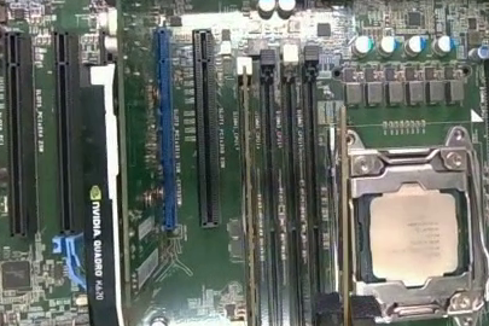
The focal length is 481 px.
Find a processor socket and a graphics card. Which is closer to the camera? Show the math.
Processor socket: at (414, 233), depth ≈ 22.8 cm
Graphics card: at (98, 233), depth ≈ 15.2 cm
Comparison: 15.2 < 22.8
Closer: graphics card
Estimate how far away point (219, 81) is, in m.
0.225
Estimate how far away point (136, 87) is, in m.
0.168
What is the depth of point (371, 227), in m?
0.226
